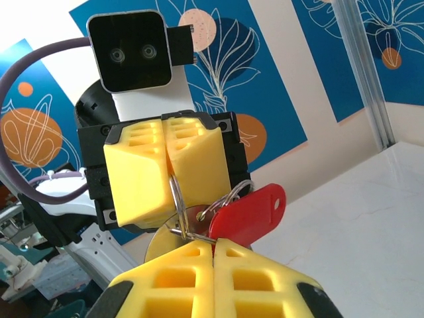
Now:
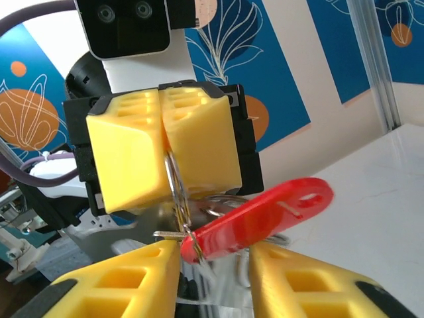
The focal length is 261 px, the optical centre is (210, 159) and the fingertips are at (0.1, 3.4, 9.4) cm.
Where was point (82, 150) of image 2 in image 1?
[92, 171]
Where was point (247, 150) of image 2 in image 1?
[240, 170]
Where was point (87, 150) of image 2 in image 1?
[96, 171]
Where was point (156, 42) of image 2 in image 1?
[159, 78]
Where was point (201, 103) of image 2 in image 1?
[198, 134]
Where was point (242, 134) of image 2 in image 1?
[235, 156]
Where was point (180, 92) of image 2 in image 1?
[180, 122]
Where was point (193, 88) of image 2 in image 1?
[192, 118]
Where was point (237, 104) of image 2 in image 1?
[230, 129]
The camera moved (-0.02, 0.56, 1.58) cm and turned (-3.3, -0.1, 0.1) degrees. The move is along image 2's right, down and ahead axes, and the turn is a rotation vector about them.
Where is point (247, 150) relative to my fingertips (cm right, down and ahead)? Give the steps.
In image 1: (240, 170)
Lens distortion: small
Corrected for the turn = (240, 170) rotated by (3.3, 0.1, -0.1) degrees = (240, 155)
Disparity in x = 240 - 247 = -7 px, too small to triangulate
Depth by eye ≈ 15.2 cm
Right of the camera = (x - centre x) * depth / focal length = (247 - 210) * 15.2 / 261 = 2.2 cm
Down from the camera = (y - centre y) * depth / focal length = (150 - 159) * 15.2 / 261 = -0.5 cm
From the fingertips = (right, down, depth) - fingertips = (2.2, -0.5, 15.2) - (0.1, 3.4, 9.4) = (2.1, -3.9, 5.8) cm
Between the fingers? no
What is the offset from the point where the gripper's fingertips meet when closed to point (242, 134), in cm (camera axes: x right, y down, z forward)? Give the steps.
In image 1: (235, 156)
Lens distortion: small
Corrected for the turn = (235, 156) rotated by (3.3, 0.1, -0.1) degrees = (236, 141)
Disparity in y = 141 - 134 = 7 px, too small to triangulate
Depth by eye ≈ 15.1 cm
Right of the camera = (x - centre x) * depth / focal length = (242 - 210) * 15.1 / 261 = 1.9 cm
Down from the camera = (y - centre y) * depth / focal length = (134 - 159) * 15.1 / 261 = -1.4 cm
From the fingertips = (right, down, depth) - fingertips = (1.9, -1.4, 15.1) - (0.1, 3.4, 9.4) = (1.8, -4.8, 5.7) cm
Between the fingers? no
